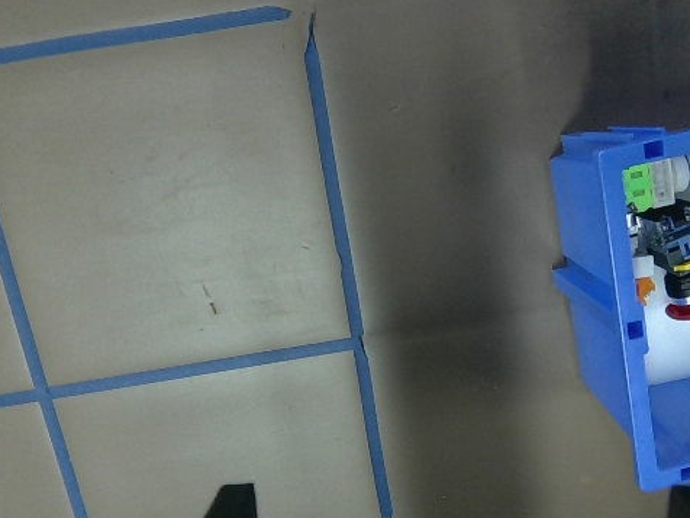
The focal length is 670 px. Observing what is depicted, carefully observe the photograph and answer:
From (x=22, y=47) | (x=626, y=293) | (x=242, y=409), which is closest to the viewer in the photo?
(x=626, y=293)

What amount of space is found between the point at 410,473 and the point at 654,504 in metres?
0.205

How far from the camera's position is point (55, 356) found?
51.6 centimetres

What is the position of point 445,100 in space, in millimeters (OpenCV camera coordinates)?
(71, -110, 469)

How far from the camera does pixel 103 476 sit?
537mm

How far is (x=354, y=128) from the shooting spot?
0.475m

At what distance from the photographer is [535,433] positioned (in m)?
0.520

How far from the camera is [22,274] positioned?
19.82 inches

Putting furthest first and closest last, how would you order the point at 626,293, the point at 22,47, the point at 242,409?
1. the point at 242,409
2. the point at 22,47
3. the point at 626,293

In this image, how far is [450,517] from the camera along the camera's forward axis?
0.538m

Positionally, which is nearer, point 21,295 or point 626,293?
point 626,293

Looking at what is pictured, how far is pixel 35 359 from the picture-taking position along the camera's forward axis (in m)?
0.517

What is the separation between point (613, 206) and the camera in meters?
0.355

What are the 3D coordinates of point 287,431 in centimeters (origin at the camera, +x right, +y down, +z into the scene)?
(-4.5, 13.5, 52.5)

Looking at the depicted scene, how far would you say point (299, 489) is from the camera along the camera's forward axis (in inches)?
21.07

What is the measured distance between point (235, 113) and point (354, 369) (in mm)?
206

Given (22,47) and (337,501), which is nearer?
(22,47)

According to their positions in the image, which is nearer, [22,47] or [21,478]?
[22,47]

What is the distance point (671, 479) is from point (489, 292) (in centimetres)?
17.8

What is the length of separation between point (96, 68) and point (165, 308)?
0.564 ft

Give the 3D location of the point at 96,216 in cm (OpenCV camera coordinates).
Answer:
(-17.6, -3.0, 49.3)

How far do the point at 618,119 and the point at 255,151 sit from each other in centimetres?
25.8

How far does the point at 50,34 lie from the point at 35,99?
0.146ft
